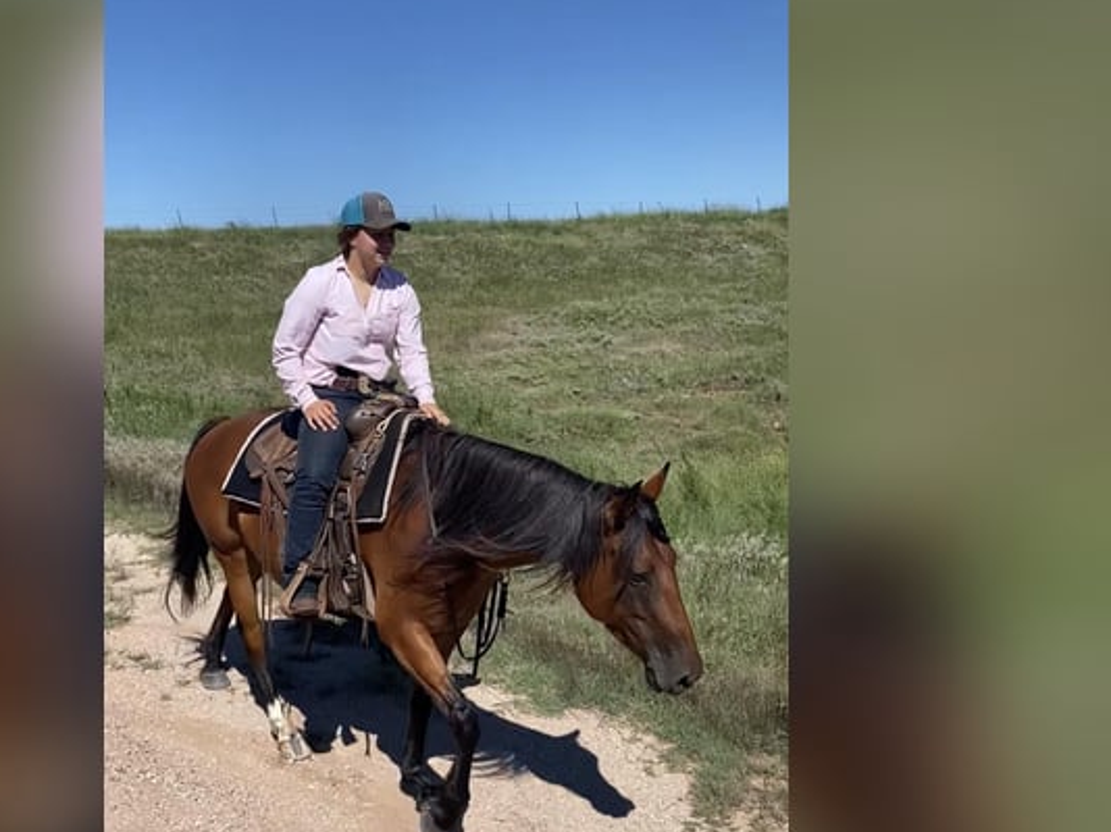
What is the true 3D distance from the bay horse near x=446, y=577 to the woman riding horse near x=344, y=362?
about 87 cm
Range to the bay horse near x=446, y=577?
about 371 cm
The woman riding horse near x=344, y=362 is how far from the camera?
about 394 cm
